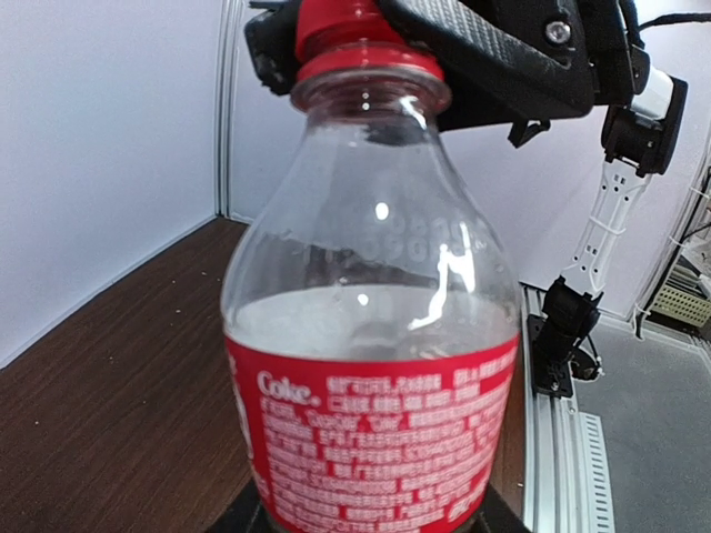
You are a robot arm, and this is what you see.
distance from point (x=658, y=223) to point (x=674, y=132) (cm)	37
nearest pick (point (x=490, y=133), point (x=157, y=328))	point (x=157, y=328)
depth reading for point (x=674, y=132) (cm)	31
point (x=118, y=57) camera distance (cm)	45
greater camera distance (point (x=349, y=460), point (x=658, y=223))	point (x=658, y=223)
point (x=562, y=366) z distance from camera (cm)	54
distance between point (x=349, y=460) and point (x=562, y=366) (cm)	60
